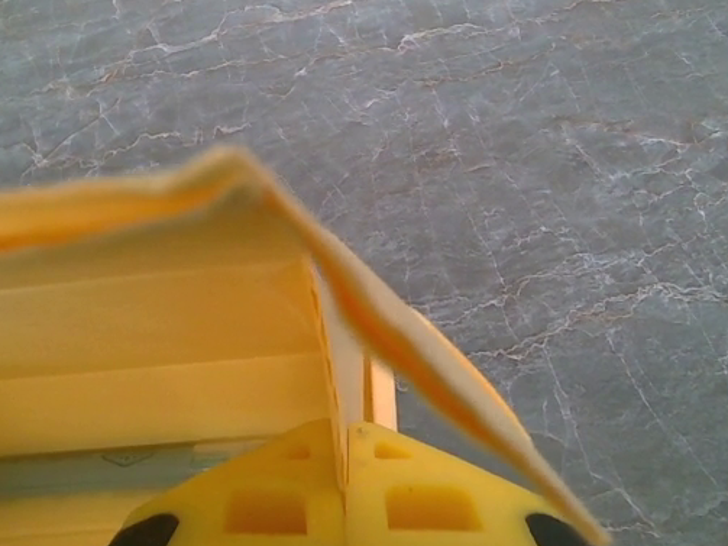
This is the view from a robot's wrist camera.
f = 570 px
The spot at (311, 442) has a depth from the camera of 8.4cm.
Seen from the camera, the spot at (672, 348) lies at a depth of 18.6cm.
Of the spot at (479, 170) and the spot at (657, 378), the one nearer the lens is the spot at (657, 378).
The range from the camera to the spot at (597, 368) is 18.5cm.
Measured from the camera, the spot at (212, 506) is 6.8cm away.
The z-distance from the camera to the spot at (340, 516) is 6.6cm.
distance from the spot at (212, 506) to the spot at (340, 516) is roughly 1.5cm
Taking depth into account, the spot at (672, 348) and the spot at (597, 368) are 2.6cm apart.
